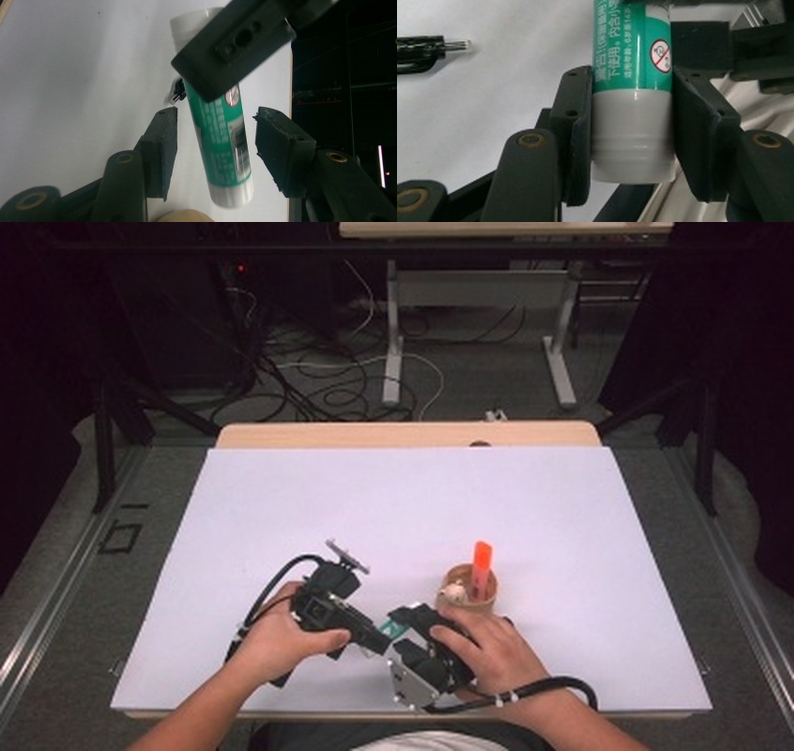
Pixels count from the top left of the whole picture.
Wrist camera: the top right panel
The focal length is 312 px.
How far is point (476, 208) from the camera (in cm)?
6.7
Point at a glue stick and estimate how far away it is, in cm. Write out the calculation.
Position in the image: (632, 26)
Edges: (594, 51), (669, 51)
Size in the image = 669 − 594 = 75 px
Real size ≈ 2.3 cm
Distance from the camera = focal length × real size ÷ size in the image = 312 × 2.3 ÷ 75 = 9.6 cm
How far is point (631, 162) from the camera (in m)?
0.089
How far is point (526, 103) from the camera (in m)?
0.164
